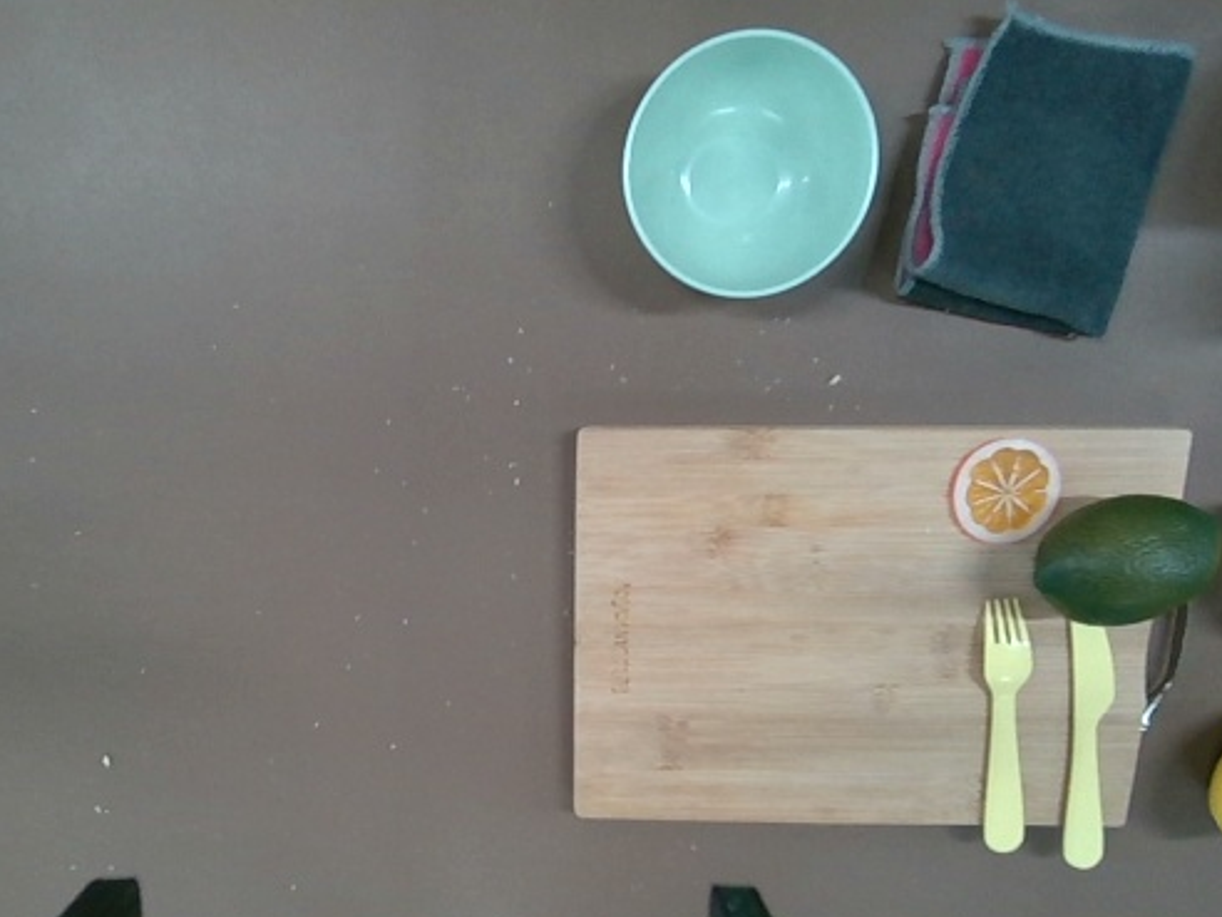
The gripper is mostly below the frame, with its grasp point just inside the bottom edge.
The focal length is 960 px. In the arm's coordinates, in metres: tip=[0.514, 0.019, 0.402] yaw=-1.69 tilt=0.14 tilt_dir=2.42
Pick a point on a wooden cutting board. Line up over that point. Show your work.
Wooden cutting board: at (781, 590)
Spot straight below the gripper: (526, 502)
Offset right in the picture ≈ 0.144 m
Offset up in the picture ≈ -0.049 m
Picture right, in the arm's axes = (cos(yaw), sin(yaw)) = (cos(-1.69), sin(-1.69)) = (-0.119, -0.993)
Picture up, in the arm's axes = (-sin(yaw), cos(yaw)) = (0.993, -0.119)
Move = offset right × picture right + offset up × picture up = 0.144 × (-0.119, -0.993) + (-0.049) × (0.993, -0.119) = (-0.066, -0.137) m
Target = tip + move = (0.514, 0.019) + (-0.066, -0.137) = (0.448, -0.118) m
Distance to move = √((-0.066)² + (-0.137)²) = 0.152 m
Lined up before the move (within 0.02 m)? 0.152 ≥ 0.02, so no
